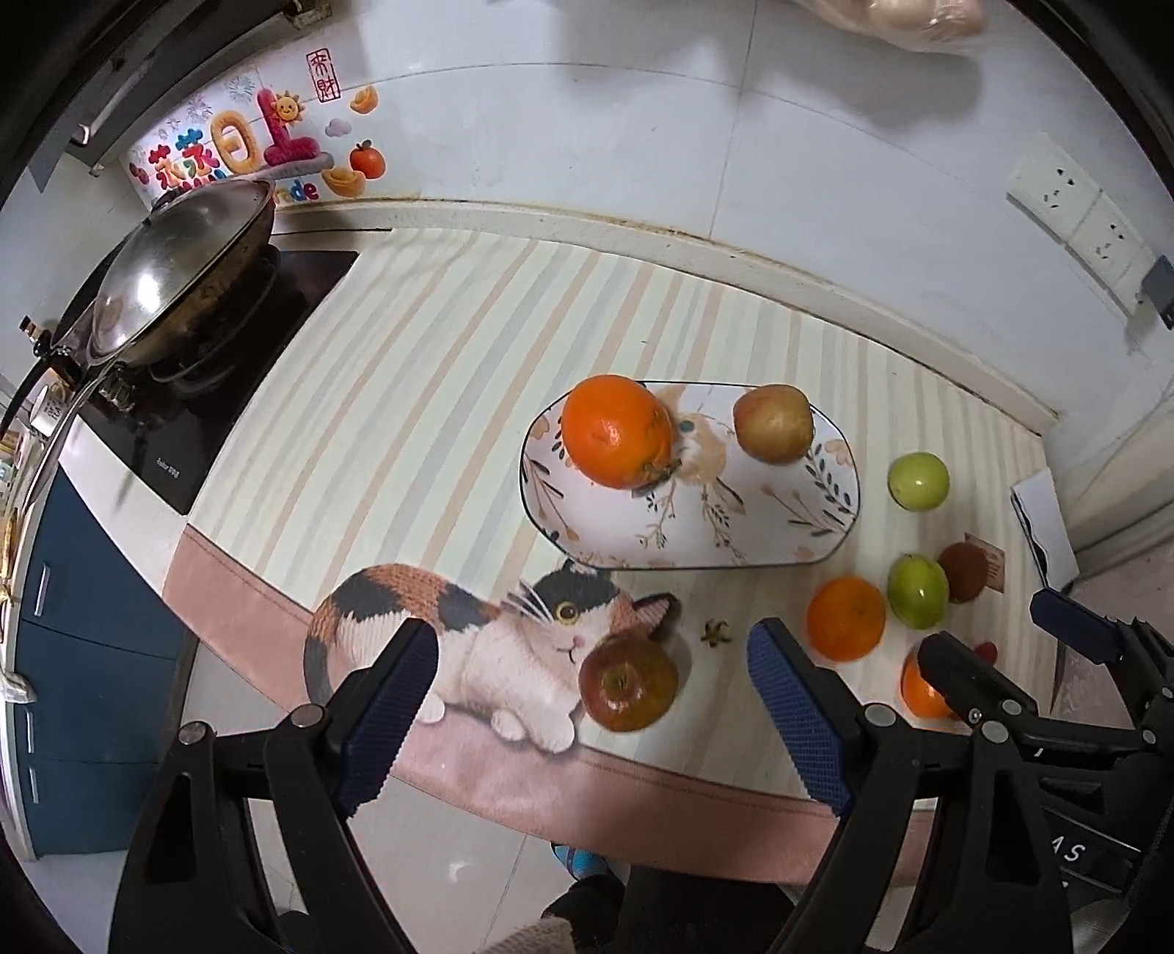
Q: With fingers that open to 10 cm, is the large orange at 617,432 narrow enough for the gripper to close around it?
A: Yes
Q: Moving the large orange at 617,432 toward the brownish apple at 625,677: up or down, as seen in the picture?
A: down
